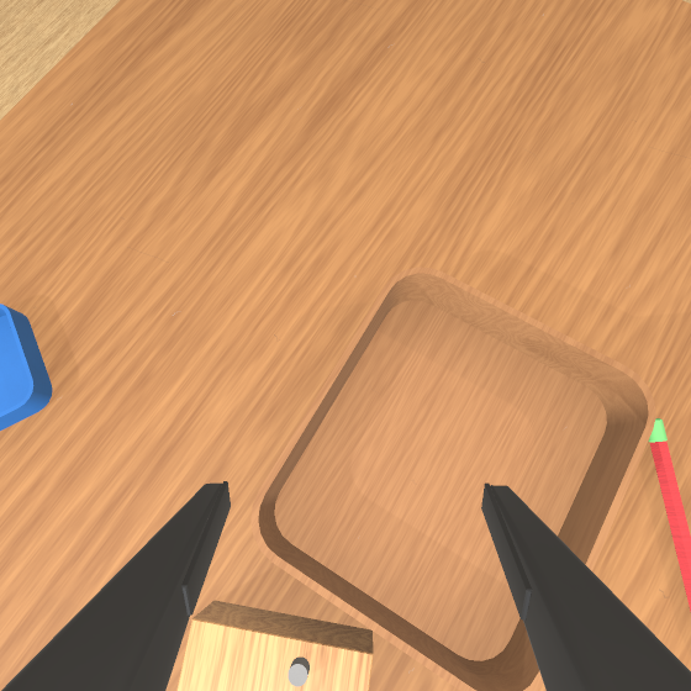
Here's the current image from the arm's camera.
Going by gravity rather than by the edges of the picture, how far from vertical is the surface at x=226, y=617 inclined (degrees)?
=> 0
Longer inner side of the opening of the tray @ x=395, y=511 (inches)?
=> 6.8
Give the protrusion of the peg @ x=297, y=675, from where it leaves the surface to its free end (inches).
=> 0.4
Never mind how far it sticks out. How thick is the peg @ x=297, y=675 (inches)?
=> 0.4
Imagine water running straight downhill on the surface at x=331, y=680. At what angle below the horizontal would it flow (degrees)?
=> 0
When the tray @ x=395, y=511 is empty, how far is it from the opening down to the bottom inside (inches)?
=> 1.7
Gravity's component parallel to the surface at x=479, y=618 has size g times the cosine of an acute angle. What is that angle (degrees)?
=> 90
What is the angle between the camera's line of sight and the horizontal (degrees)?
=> 74
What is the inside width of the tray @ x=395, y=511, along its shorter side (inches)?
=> 6.0
